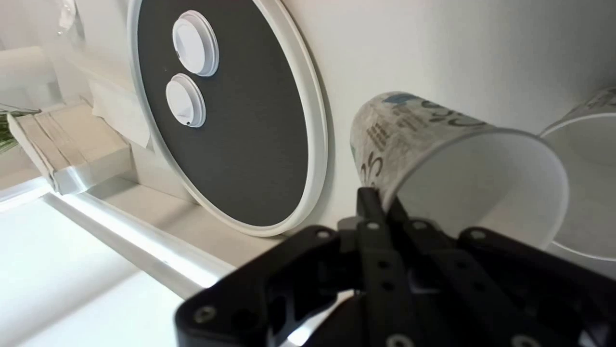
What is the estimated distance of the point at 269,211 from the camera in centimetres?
60.1

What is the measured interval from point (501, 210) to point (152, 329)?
0.633 metres

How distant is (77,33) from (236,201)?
617 mm

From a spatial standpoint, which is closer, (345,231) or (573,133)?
(345,231)

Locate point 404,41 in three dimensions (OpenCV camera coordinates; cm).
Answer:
(9.2, -13.1, 34.7)

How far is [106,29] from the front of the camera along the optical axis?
29.81 inches

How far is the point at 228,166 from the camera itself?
62.9cm

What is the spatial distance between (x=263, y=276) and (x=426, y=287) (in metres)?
0.049

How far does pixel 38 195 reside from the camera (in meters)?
1.336

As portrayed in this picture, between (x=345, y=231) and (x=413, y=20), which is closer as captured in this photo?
(x=345, y=231)

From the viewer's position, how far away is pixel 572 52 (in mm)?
268

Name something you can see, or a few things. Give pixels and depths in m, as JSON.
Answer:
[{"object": "patterned paper cup", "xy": [409, 130], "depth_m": 0.170}]

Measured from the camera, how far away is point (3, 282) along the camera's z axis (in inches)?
32.12

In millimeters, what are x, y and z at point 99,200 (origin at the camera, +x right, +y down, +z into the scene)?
(-576, 71, 964)

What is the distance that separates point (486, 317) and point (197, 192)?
71.6 centimetres

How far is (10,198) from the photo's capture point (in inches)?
50.64

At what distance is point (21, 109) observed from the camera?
49.12 inches

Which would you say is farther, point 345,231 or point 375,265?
point 345,231
